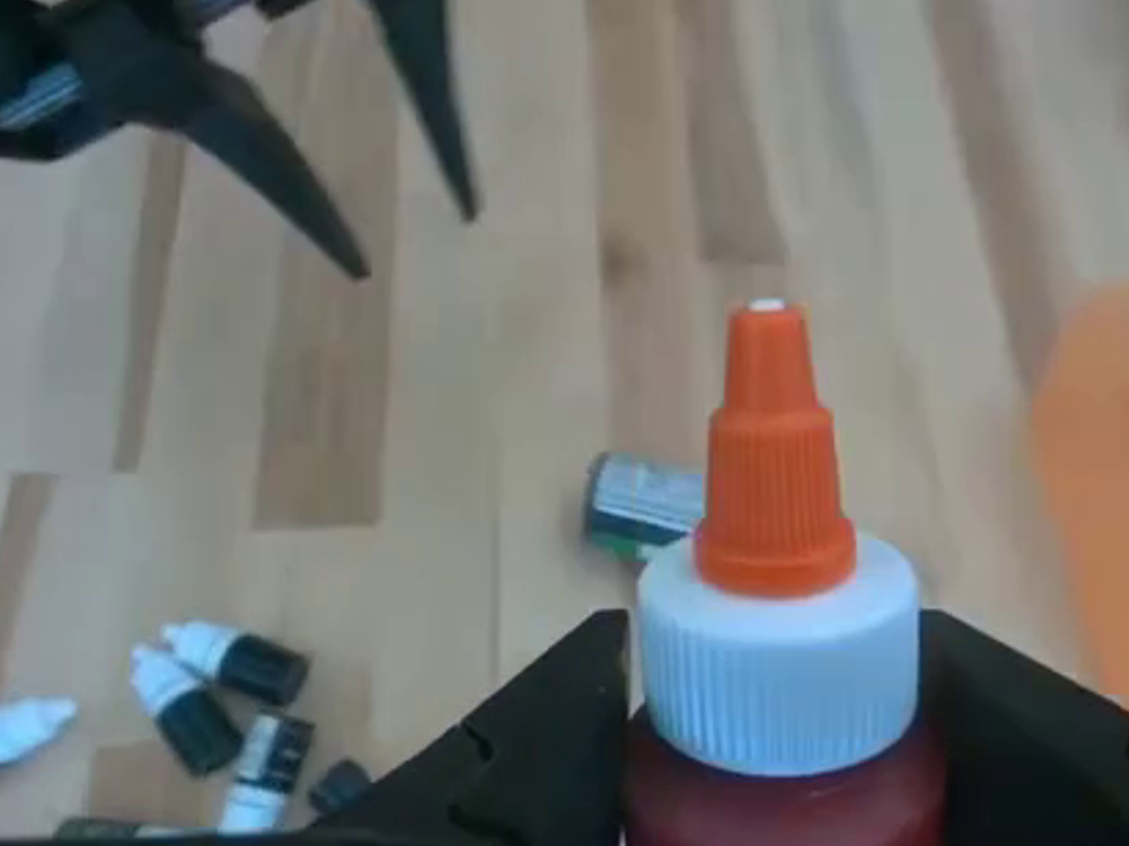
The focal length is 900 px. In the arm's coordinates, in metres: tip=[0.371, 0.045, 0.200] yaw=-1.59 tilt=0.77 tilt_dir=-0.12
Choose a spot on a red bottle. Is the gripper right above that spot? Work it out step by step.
Red bottle: pixel (769, 748)
Where the gripper would land: (768, 643)
Gap right in the image ≈ -0.005 m
Gap up in the image ≈ -0.016 m
Image right, in the arm's axes = (cos(yaw), sin(yaw)) = (cos(-1.59), sin(-1.59)) = (-0.019, -1.000)
Image up, in the arm's axes = (-sin(yaw), cos(yaw)) = (1.000, -0.019)
Move = gap right · image right + gap up · image up = -0.005 · (-0.019, -1.000) + (-0.016) · (1.000, -0.019) = (-0.016, 0.005) m
New position = tip + move = (0.371, 0.045) + (-0.016, 0.005) = (0.355, 0.050) m
Length of the move = √((-0.016)² + 0.005²) = 0.017 m
Lined up (within 0.02 m)? 0.017 < 0.02, so yes
